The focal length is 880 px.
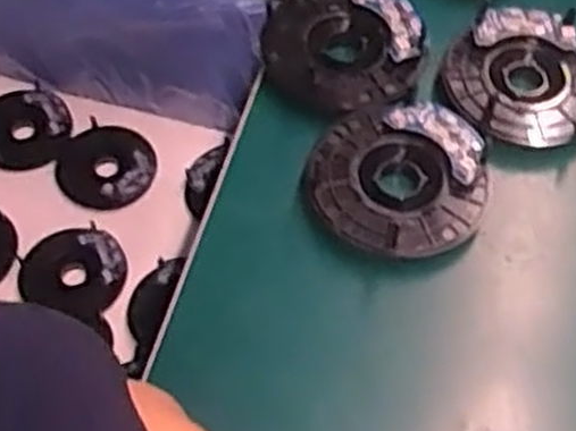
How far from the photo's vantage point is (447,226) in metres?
0.480

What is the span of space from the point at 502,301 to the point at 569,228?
2.78 inches

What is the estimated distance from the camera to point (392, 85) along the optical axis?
54.0 centimetres

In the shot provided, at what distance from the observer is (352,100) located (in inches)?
21.05

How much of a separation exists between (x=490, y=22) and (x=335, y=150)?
13.8cm

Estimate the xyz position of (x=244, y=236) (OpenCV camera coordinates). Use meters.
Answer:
(-0.023, 0.012, 0.487)

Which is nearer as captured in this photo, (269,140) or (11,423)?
(11,423)

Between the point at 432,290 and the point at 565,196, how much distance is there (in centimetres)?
11.3

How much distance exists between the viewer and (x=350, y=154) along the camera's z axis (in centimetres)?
50.9

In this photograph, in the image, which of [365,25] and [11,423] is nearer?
[11,423]

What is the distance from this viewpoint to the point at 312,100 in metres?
0.534

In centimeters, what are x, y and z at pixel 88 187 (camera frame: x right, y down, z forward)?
(-21.4, -2.9, 97.3)

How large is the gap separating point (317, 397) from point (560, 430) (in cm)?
12.5

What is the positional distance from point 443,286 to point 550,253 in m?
0.069

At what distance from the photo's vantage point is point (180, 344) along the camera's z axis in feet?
1.481

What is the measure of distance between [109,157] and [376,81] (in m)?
0.520

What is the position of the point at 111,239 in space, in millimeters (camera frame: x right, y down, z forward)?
(-179, 25, 921)

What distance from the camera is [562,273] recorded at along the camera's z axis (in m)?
0.486

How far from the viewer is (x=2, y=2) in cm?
92.4

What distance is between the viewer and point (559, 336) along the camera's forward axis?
1.525 feet
